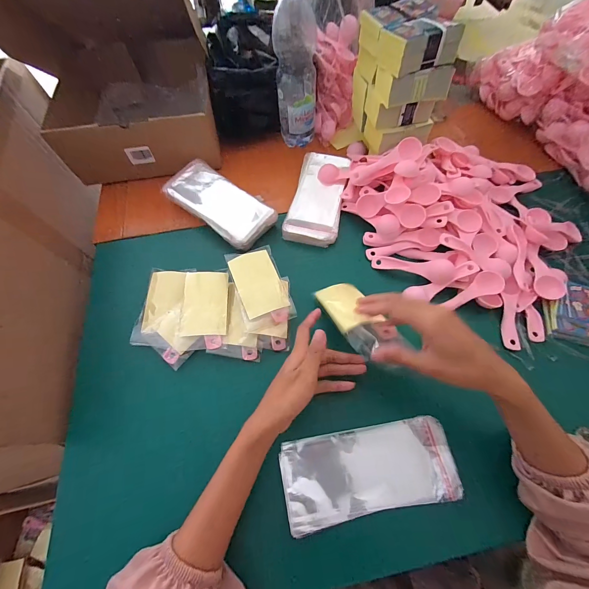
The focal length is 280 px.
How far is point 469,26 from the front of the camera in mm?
774

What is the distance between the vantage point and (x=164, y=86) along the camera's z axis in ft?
1.968

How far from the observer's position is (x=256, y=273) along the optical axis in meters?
0.392

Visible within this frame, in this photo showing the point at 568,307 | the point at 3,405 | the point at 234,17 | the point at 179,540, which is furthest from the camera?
the point at 234,17

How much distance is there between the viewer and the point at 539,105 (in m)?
0.524

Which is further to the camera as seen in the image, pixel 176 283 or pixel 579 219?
pixel 579 219

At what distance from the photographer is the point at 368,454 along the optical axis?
12.61 inches

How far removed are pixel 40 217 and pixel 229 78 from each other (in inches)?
15.05

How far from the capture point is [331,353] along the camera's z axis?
33.9 cm

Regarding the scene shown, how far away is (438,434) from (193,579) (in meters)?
0.271

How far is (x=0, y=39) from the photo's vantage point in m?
0.403

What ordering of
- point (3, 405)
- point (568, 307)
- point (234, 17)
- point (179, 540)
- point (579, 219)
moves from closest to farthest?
point (179, 540) → point (3, 405) → point (568, 307) → point (579, 219) → point (234, 17)

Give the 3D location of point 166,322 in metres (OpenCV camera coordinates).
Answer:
(-0.173, 0.038, 0.377)

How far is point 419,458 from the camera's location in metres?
0.307

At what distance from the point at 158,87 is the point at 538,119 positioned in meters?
0.768

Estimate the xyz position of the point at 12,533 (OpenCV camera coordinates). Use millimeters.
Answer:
(-598, 507, 589)

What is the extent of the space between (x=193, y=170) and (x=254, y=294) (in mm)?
262

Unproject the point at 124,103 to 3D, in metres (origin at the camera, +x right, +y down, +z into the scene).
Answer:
(-0.362, -0.405, 0.591)

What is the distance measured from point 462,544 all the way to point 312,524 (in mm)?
202

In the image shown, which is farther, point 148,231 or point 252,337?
point 148,231

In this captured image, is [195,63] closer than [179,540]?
No

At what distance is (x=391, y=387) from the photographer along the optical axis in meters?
0.345

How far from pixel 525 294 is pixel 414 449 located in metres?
0.266
